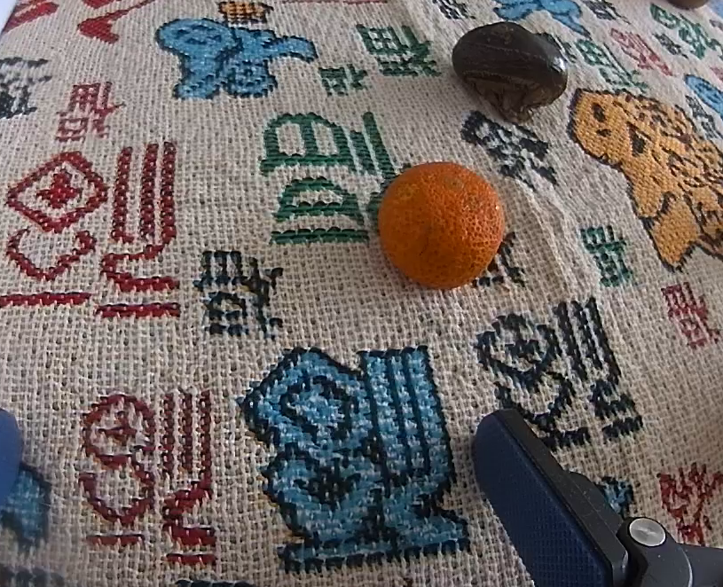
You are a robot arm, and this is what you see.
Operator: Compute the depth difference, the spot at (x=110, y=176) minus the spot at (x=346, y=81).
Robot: -0.042 metres.
